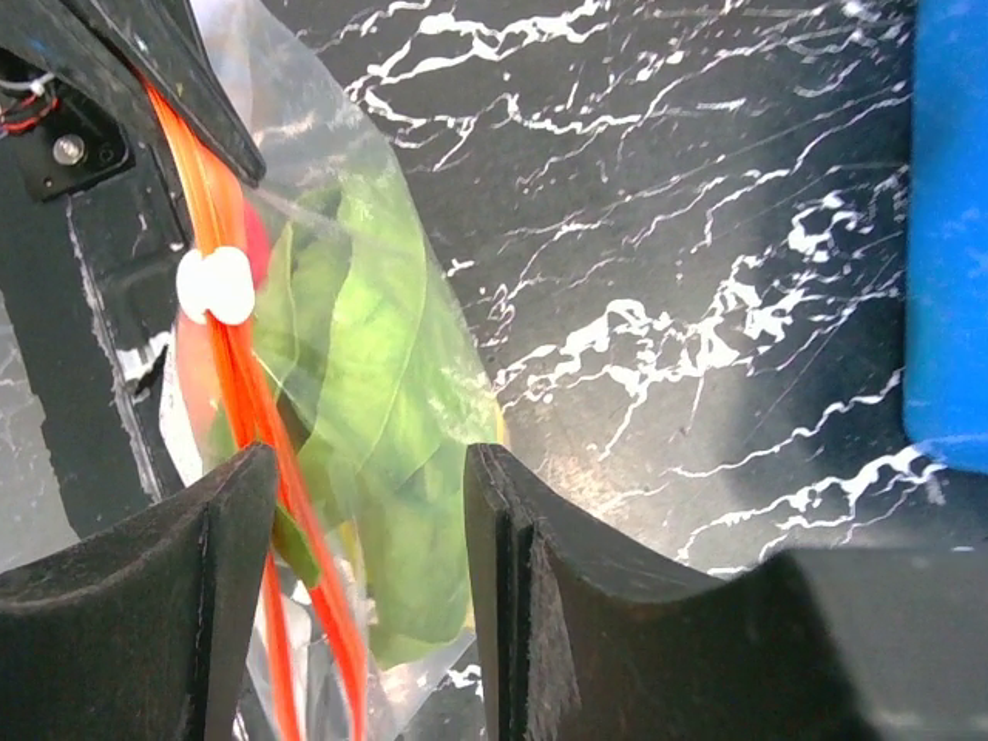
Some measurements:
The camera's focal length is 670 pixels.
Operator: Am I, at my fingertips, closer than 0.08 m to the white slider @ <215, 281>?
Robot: Yes
